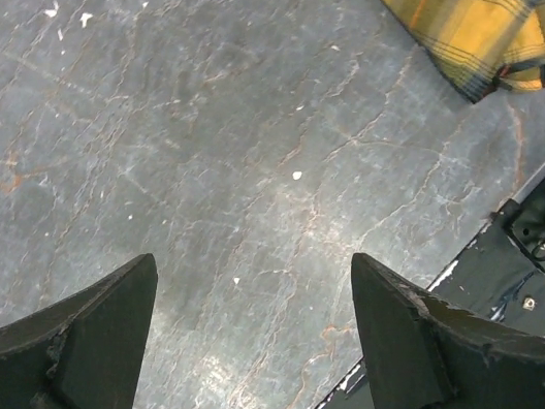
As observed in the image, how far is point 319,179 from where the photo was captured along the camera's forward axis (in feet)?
1.10

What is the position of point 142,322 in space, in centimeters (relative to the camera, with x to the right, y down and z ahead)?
(-4.2, 3.8, 12.8)

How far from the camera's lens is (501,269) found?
36.2 cm

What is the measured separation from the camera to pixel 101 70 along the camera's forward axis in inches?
11.95

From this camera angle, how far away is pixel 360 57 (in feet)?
1.12

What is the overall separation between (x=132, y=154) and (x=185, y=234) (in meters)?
0.07

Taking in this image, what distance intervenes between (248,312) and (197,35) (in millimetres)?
224

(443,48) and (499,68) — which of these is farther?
(499,68)

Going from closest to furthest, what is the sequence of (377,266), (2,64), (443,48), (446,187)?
(377,266)
(2,64)
(443,48)
(446,187)

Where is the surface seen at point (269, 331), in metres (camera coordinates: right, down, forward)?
(-0.002, 0.103, 0.326)

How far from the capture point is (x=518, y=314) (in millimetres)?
361

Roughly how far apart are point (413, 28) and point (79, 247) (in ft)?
1.04

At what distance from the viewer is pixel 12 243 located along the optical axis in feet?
0.95

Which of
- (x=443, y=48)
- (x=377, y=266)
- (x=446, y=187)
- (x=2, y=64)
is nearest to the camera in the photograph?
(x=377, y=266)

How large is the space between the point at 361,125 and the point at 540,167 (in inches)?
6.88

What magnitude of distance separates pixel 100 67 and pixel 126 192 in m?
0.10

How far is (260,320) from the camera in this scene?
325mm

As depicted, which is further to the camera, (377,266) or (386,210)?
(386,210)

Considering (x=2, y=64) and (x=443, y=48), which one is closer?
(x=2, y=64)

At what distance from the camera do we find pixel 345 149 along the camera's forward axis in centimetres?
33.8

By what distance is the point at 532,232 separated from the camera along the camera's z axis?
14.12 inches

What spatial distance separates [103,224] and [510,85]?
360mm

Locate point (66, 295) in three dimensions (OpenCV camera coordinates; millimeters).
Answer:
(-157, 69, 298)
